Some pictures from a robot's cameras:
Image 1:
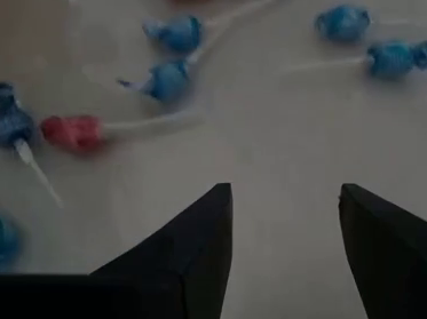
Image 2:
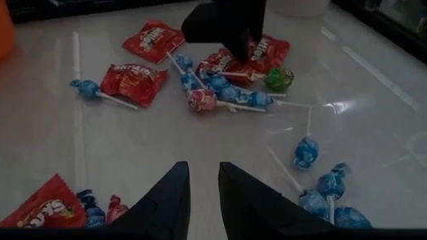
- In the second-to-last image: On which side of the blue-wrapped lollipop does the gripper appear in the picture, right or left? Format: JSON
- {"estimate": "left"}
